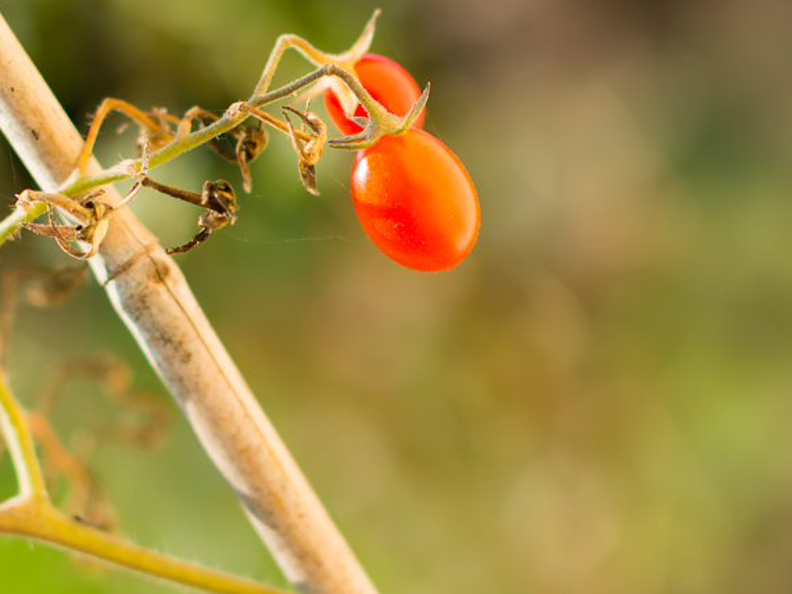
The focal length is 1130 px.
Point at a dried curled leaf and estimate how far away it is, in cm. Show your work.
Pixel: (307, 146)
Opposite edges: (300, 110), (312, 194)
Span in the image = sqrt((312 - 300)**2 + (194 - 110)**2) = 85 px
Physical span ~ 1.4 cm
Depth = focal length * physical span / span in the image = 1130 * 1.4 / 85 = 18.6 cm
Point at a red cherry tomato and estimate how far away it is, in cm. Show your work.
Pixel: (416, 201)
Opposite edges: (377, 140), (455, 264)
Span in the image = sqrt((455 - 377)**2 + (264 - 140)**2) = 146 px
Physical span ~ 2.5 cm
Depth = focal length * physical span / span in the image = 1130 * 2.5 / 146 = 19.3 cm
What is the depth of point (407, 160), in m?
0.189
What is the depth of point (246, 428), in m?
0.199
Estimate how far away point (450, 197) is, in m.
0.190
